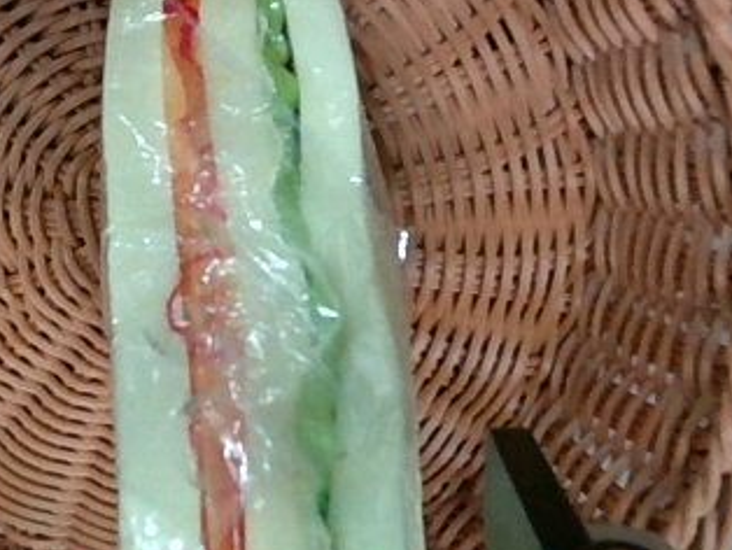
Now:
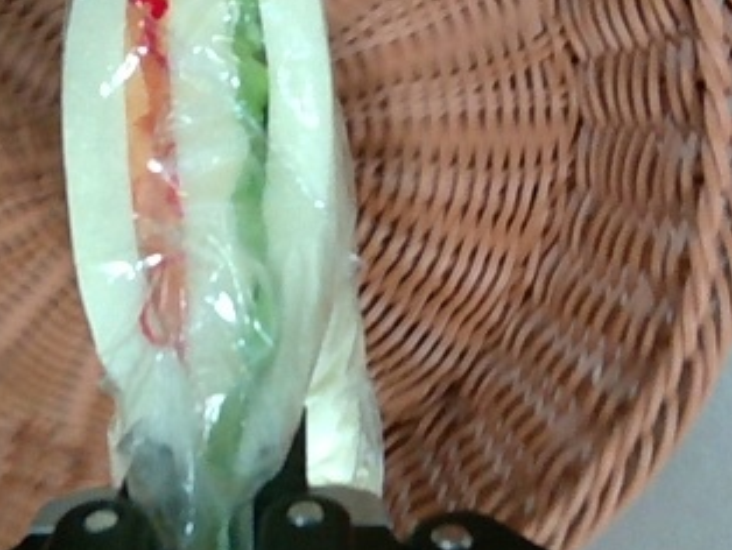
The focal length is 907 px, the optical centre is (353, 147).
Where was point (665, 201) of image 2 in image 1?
[696, 297]
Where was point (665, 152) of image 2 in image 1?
[695, 244]
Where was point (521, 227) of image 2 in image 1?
[536, 315]
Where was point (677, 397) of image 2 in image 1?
[716, 513]
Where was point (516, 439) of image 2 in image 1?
hidden
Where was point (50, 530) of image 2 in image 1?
on the gripper
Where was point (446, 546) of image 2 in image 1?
on the gripper
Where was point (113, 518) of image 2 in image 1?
on the gripper
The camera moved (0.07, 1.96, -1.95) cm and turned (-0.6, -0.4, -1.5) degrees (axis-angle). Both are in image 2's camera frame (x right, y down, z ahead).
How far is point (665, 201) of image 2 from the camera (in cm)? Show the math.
Same point in image 1: (696, 297)
Lens distortion: small
With the camera's turn undone = (696, 297) rotated by (0.6, 0.4, 1.5) degrees = (699, 297)
Disparity in y = 297 - 201 = 96 px
Pixels from centre = 297 - 147 = 150 px
Depth = (focal length * move down - pixels from centre * move ahead) / disparity = (907 * 1.96 - 150 * (-1.95)) / 96 = (1777.72 - (-292.5)) / 96 = 2070.22 / 96 = 21.6 cm
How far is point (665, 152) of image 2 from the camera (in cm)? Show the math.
Same point in image 1: (695, 244)
Lens distortion: small
With the camera's turn undone = (695, 244) rotated by (0.6, 0.4, 1.5) degrees = (699, 244)
Disparity in y = 244 - 152 = 92 px
Pixels from centre = 244 - 147 = 97 px
Depth = (focal length * move down - pixels from centre * move ahead) / disparity = (907 * 1.96 - 97 * (-1.95)) / 92 = (1777.72 - (-189.15)) / 92 = 1966.87 / 92 = 21.4 cm
